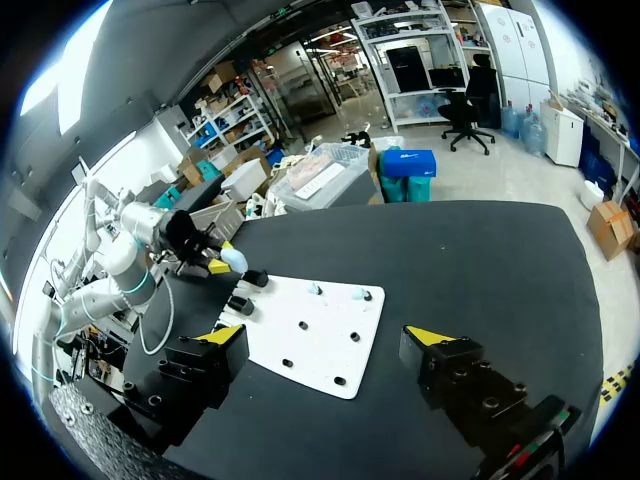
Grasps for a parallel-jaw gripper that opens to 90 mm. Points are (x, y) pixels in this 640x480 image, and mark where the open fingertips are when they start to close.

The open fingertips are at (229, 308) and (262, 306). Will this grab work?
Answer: Yes

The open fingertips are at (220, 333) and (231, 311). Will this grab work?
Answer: No

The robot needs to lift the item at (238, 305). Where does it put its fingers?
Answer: [[228, 312], [258, 314]]

